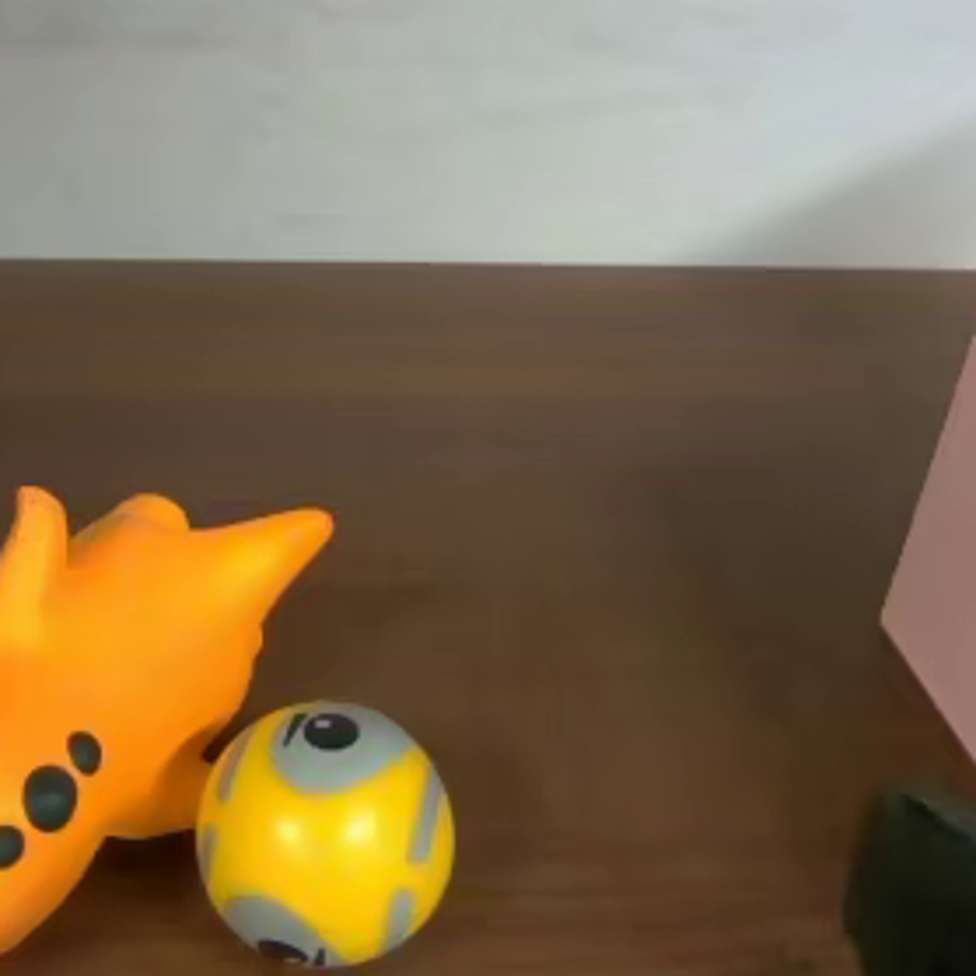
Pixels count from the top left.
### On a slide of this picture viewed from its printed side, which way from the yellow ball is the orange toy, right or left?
Left.

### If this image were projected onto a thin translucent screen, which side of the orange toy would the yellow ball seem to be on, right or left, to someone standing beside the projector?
Right.

